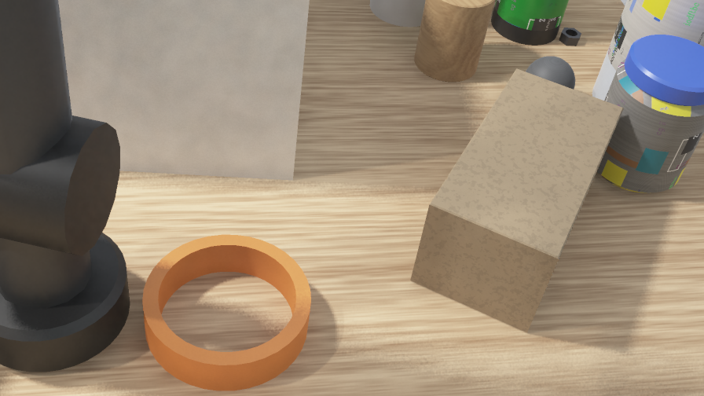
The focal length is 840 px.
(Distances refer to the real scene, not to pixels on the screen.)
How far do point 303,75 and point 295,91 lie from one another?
14.3 cm

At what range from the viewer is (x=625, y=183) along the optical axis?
0.60 meters

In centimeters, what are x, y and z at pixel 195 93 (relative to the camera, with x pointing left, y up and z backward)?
(9.7, 6.5, -52.2)

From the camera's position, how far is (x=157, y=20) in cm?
48.5

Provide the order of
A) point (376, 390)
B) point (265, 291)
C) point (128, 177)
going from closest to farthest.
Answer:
point (376, 390)
point (265, 291)
point (128, 177)

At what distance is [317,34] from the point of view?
2.323 ft

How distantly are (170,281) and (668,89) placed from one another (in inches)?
13.24

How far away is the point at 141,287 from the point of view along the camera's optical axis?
19.56 inches

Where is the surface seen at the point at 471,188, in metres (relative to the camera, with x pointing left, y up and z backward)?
(-0.069, 0.005, -0.490)

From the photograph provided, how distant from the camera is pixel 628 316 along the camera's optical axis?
0.53 m

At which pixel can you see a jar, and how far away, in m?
[655, 113], 0.557 m

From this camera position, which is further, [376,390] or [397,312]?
[397,312]

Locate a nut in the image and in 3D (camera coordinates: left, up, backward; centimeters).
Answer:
(570, 36), at (-19.0, 14.1, -73.7)

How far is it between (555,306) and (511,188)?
0.277 ft

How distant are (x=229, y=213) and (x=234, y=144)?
0.148 ft

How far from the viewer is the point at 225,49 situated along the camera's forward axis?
0.50 metres

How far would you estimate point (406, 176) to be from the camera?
0.59 meters

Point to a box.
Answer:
(514, 198)

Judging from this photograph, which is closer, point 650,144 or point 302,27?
point 302,27

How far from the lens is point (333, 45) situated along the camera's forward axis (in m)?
0.70
